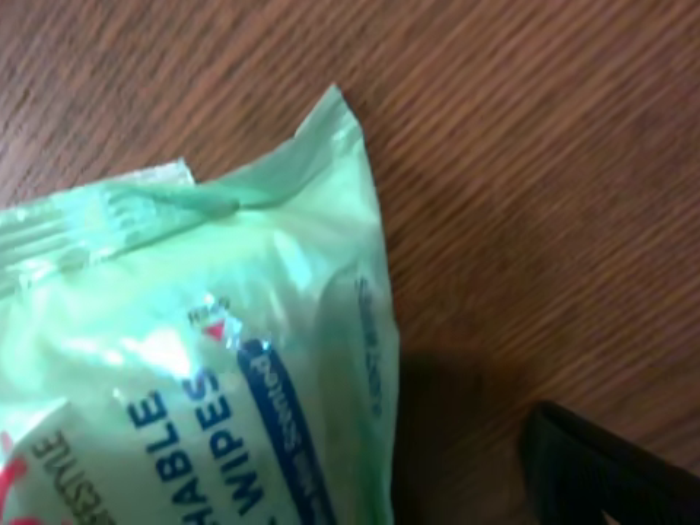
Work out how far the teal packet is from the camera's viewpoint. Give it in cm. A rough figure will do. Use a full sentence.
The z-distance from the camera to the teal packet is 5 cm.
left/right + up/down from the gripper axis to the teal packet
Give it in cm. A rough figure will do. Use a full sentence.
In the wrist camera view, aligning the jaws with the teal packet takes a move of 2 cm left and 4 cm up.
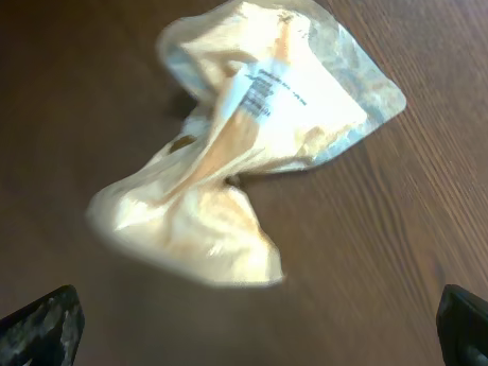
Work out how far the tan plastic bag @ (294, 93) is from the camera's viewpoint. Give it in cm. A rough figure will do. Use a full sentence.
The z-distance from the camera to the tan plastic bag is 18 cm.
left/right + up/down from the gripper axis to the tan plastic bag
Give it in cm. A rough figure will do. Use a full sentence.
In the wrist camera view, aligning the jaws with the tan plastic bag takes a move of 2 cm right and 4 cm up.
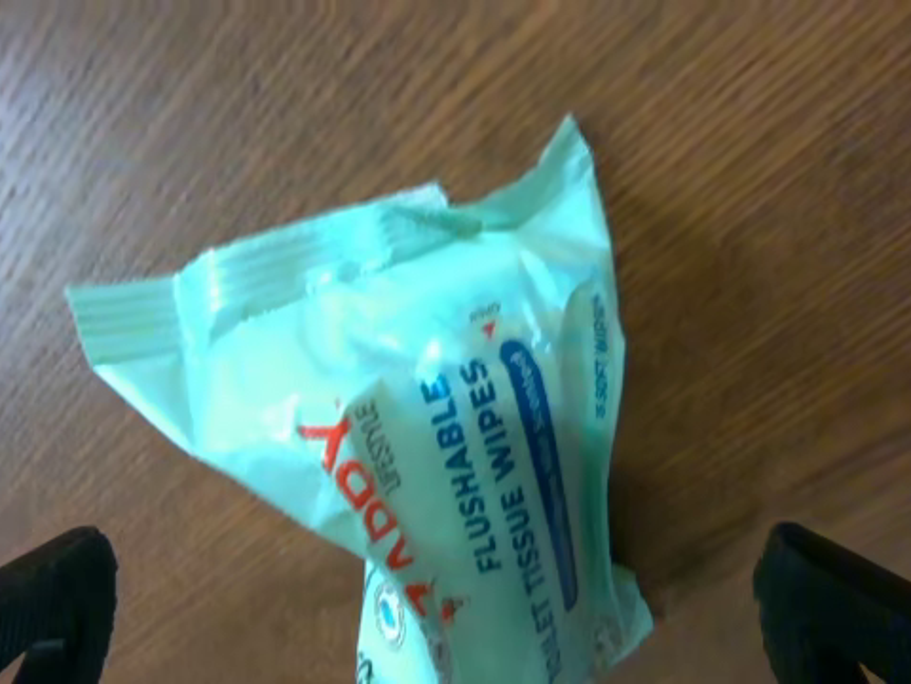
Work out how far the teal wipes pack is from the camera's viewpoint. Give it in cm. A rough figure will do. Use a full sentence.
The z-distance from the camera to the teal wipes pack is 8 cm.
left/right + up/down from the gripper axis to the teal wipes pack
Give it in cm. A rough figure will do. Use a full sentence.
In the wrist camera view, aligning the jaws with the teal wipes pack takes a move of 1 cm left and 3 cm up.
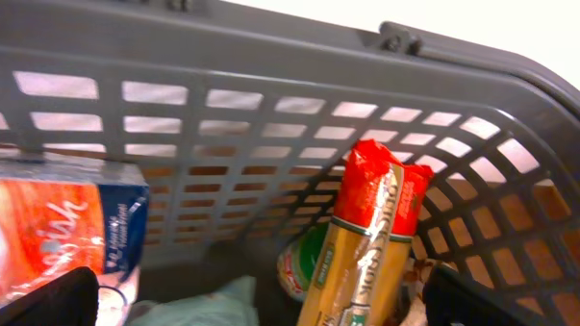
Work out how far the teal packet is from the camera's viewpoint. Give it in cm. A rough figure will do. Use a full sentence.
The z-distance from the camera to the teal packet is 25 cm.
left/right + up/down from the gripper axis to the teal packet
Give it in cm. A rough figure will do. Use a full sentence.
In the wrist camera view, aligning the jaws with the teal packet takes a move of 5 cm left and 14 cm down.
